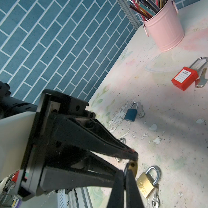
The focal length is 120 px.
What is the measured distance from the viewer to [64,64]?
0.68 meters

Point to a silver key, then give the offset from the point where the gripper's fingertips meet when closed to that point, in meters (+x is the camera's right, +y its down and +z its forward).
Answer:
(201,79), offset (0.207, -0.107, 0.143)

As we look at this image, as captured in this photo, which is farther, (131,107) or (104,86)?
(104,86)

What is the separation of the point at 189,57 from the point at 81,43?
0.56 m

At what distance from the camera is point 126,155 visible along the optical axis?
0.10 m

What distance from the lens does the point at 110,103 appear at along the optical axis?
1.654 feet

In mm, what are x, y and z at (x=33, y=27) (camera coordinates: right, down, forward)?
(-307, -321, 606)

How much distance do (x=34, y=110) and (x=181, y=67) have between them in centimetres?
34.5

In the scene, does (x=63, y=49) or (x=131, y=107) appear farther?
(x=63, y=49)

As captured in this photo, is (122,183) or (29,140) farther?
(29,140)

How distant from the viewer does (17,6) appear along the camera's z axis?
0.57m

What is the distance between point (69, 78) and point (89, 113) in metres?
0.59

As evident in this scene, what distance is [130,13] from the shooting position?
711 millimetres

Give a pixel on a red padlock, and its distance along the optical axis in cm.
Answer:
[185, 78], 24.9 cm

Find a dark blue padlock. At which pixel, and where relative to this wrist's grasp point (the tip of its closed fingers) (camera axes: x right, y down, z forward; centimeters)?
[131, 114], offset (7.0, -2.3, 25.4)

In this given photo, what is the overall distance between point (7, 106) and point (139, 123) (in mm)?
271

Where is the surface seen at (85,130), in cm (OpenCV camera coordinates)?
(-1.6, 2.3, 11.1)

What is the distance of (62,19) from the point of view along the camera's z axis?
633mm

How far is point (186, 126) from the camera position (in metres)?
0.21

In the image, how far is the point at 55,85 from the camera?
69.4 cm
